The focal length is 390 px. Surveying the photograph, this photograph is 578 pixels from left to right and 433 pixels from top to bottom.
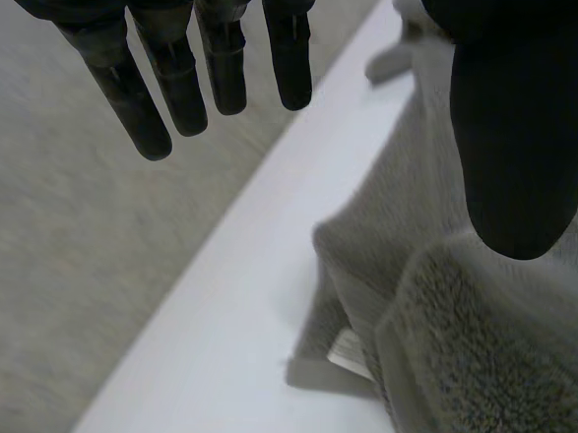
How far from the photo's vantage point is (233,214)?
0.601 metres

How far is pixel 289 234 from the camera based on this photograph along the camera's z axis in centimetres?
41.5

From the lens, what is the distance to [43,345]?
0.543m

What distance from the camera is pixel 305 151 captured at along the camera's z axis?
20.83 inches

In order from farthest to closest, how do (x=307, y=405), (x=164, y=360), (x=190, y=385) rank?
(x=164, y=360), (x=190, y=385), (x=307, y=405)

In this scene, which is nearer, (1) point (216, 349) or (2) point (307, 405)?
(2) point (307, 405)

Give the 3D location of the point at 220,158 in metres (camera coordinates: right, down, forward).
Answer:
(-0.110, -0.092, 0.620)

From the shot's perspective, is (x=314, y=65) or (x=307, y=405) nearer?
(x=307, y=405)

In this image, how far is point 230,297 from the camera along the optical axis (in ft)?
1.415

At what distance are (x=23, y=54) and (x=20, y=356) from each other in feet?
1.322

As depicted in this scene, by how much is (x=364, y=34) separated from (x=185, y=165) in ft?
1.210

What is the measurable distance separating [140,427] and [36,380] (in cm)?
23.7

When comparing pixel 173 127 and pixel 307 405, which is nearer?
pixel 307 405

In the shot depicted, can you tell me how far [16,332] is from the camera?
0.527m

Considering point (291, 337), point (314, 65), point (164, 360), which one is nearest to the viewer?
point (291, 337)

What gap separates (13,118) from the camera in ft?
1.626

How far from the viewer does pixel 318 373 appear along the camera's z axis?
263mm

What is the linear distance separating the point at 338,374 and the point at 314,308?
2.57 inches

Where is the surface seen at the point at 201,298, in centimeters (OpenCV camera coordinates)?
(-11.2, 10.5, 49.5)

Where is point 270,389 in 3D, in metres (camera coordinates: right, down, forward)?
(-0.014, 0.131, 0.291)

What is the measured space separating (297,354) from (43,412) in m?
0.482

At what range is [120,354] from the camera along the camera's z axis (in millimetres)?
591

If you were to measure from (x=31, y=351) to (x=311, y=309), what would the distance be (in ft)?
1.497
